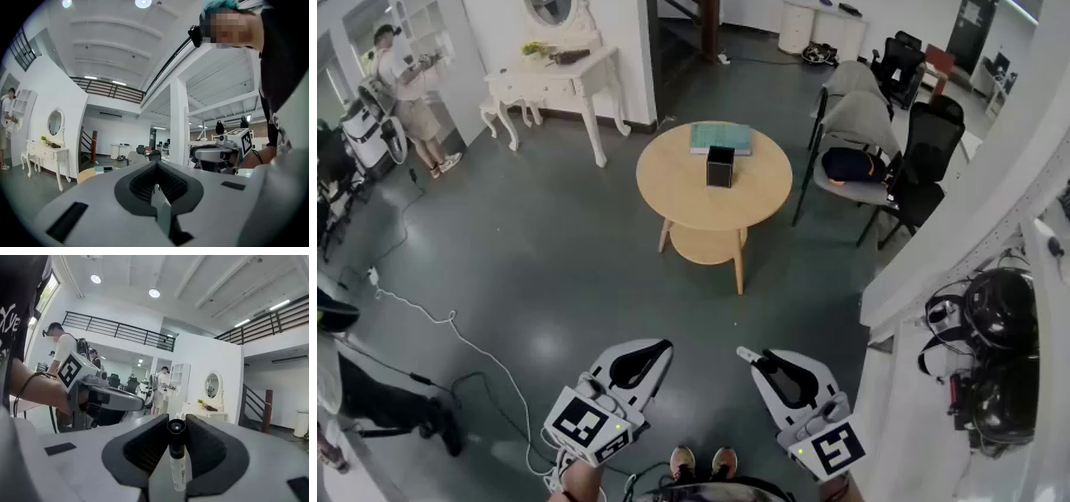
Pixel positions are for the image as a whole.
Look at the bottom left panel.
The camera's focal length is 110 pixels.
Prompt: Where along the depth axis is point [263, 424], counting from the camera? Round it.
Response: ~6 feet.

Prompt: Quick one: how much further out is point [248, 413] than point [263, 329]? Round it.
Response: ~4 feet.

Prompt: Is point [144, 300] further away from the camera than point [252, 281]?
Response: Yep.

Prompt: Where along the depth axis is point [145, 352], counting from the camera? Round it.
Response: ~18 feet.

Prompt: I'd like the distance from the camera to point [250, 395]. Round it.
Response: ~10 feet.

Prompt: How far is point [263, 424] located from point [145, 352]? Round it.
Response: ~18 feet.

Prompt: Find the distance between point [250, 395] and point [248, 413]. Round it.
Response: ~3 feet.

